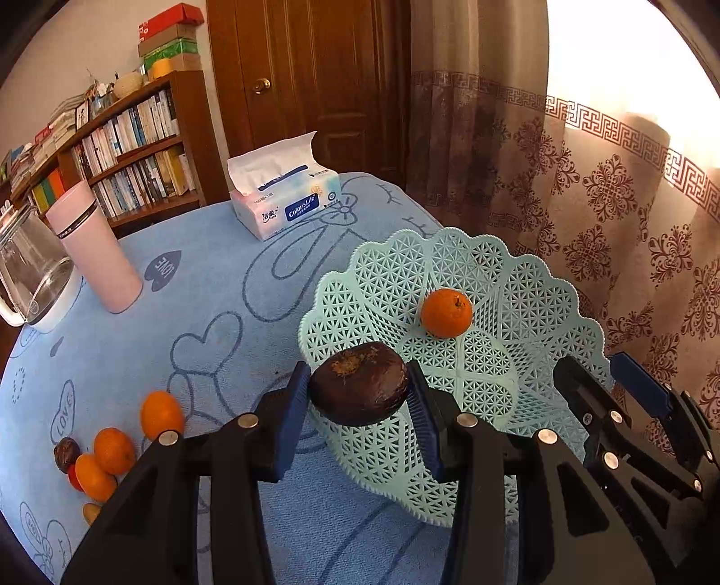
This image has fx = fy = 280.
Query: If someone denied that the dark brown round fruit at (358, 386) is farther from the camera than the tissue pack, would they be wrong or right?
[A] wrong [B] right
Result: B
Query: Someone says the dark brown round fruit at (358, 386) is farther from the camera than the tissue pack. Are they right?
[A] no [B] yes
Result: A
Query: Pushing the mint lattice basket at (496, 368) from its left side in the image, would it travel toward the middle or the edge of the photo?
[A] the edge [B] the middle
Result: A
